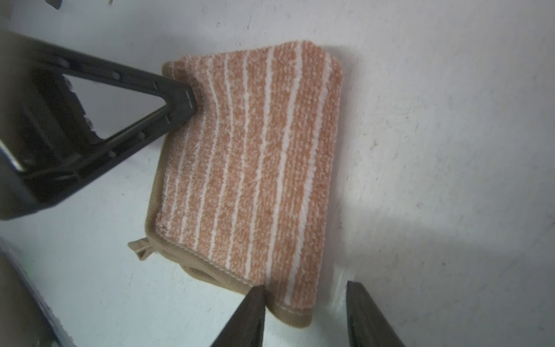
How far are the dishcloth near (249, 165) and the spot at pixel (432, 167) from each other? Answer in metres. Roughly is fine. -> Approximately 0.09 m
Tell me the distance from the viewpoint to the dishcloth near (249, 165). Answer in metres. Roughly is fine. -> Approximately 0.11 m
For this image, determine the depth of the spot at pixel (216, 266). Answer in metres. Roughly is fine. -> Approximately 0.11 m
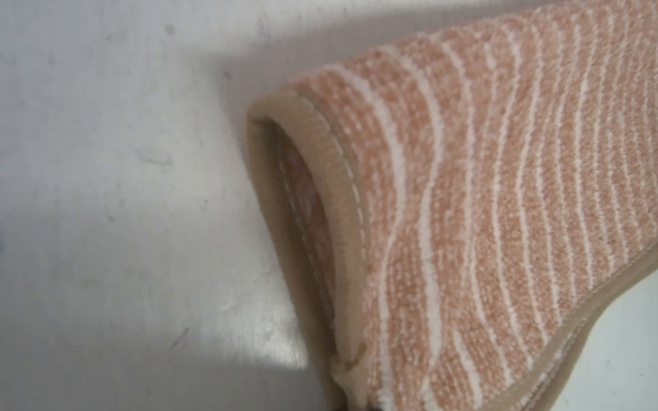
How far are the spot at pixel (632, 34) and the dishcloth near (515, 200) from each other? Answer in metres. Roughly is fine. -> Approximately 0.10 m
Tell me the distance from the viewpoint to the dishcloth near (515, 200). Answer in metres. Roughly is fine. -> Approximately 0.12 m
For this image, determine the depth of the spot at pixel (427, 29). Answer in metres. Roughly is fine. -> Approximately 0.11 m
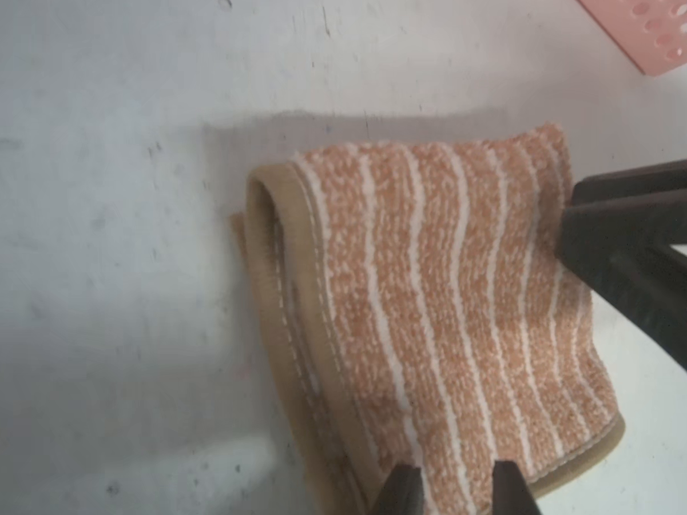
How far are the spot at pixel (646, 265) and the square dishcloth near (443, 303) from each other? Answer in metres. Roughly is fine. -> Approximately 0.06 m
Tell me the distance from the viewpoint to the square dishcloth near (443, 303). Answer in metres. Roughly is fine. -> Approximately 0.11 m
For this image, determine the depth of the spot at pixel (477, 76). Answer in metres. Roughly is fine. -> Approximately 0.16 m
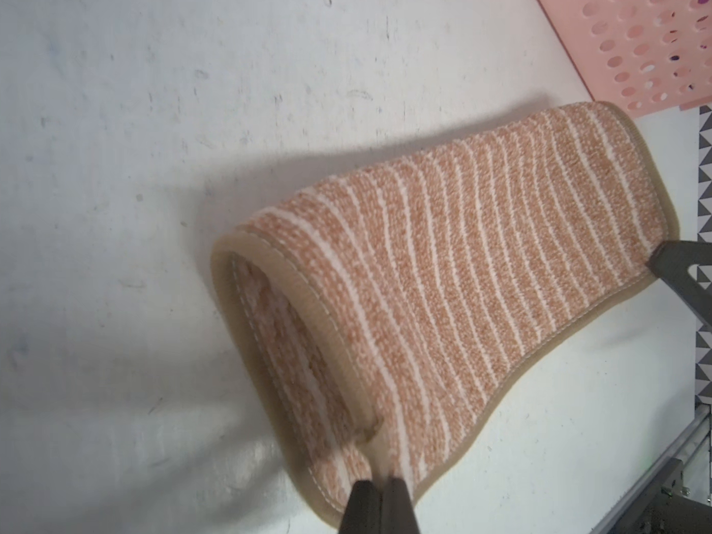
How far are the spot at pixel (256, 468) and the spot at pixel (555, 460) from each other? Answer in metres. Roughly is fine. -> Approximately 0.24 m
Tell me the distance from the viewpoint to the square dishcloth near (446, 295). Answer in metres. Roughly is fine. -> Approximately 0.15 m
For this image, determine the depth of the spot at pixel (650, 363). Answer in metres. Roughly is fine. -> Approximately 0.39 m
